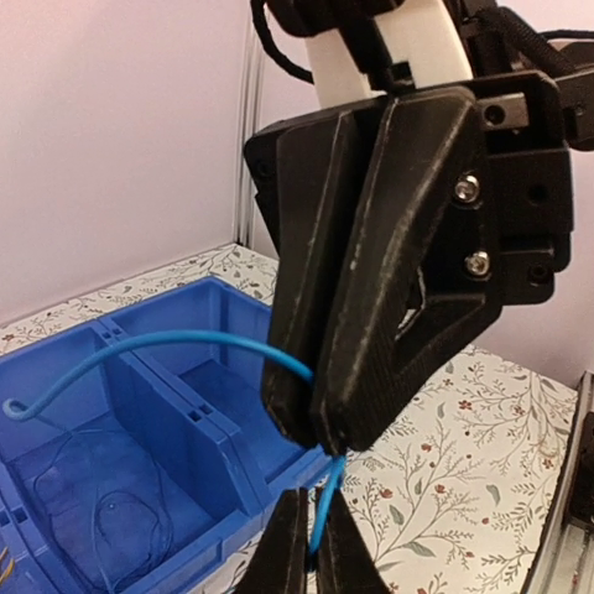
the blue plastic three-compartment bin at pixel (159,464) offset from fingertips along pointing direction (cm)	19.2
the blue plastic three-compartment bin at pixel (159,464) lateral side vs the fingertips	left
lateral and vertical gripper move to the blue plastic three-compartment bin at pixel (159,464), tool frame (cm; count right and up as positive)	(-14.5, -21.7)
